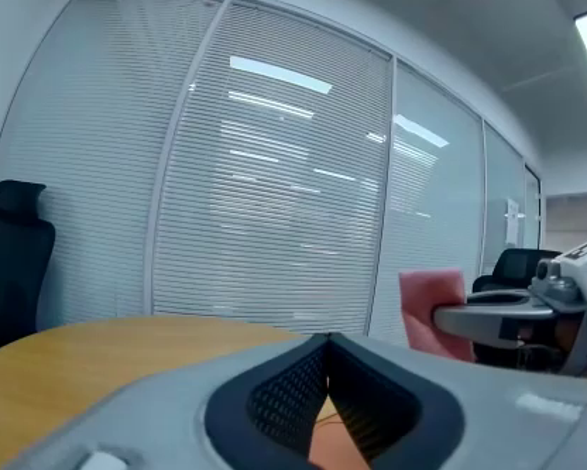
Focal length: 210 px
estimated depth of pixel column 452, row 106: 50.4 inches.
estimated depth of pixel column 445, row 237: 49.2 inches.
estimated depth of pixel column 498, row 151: 57.9 inches.
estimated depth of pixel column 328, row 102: 40.3 inches.
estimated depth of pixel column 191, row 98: 34.3 inches.
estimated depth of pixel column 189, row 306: 35.6 inches.
